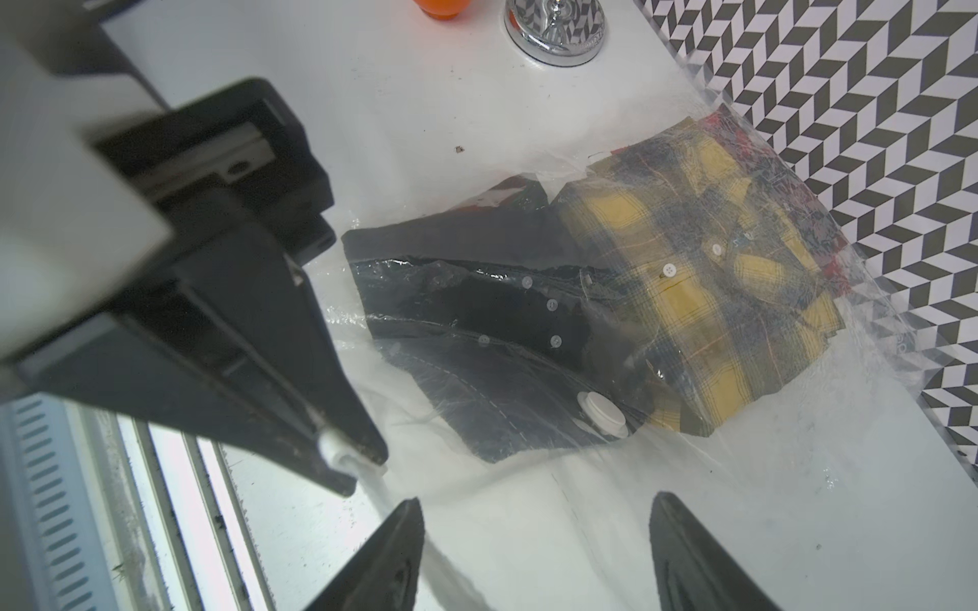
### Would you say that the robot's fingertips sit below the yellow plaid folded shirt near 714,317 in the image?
Yes

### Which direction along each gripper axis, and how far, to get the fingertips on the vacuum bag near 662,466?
Right by 17.2 cm, then down by 21.2 cm, then forward by 19.5 cm

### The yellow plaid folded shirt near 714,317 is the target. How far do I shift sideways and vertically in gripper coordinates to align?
Right by 20.9 cm, then down by 6.9 cm

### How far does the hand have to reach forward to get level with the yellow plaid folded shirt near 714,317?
Around 23.7 cm

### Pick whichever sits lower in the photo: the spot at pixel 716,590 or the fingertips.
The spot at pixel 716,590

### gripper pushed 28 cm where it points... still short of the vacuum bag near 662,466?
No

